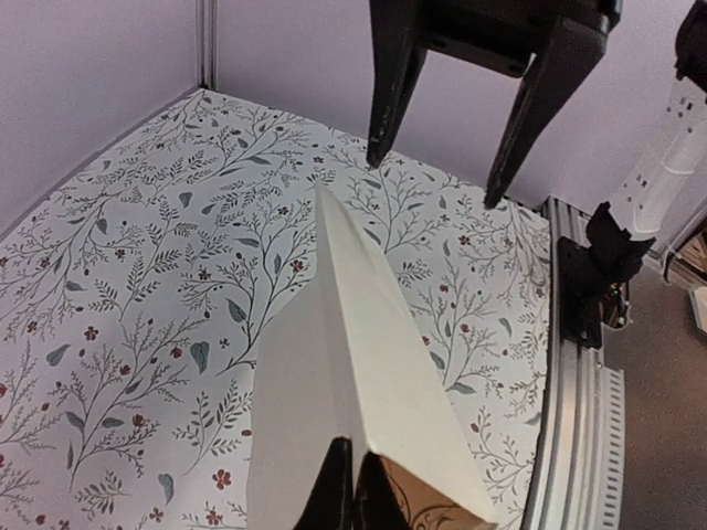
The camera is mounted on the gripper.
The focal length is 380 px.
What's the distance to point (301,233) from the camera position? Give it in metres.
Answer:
0.460 m
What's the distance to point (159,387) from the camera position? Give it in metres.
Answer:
0.308 m
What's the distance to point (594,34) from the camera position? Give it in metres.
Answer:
0.097 m
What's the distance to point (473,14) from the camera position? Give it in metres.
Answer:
0.124 m
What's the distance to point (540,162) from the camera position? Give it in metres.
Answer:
0.602 m
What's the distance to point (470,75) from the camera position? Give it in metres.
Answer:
0.538 m
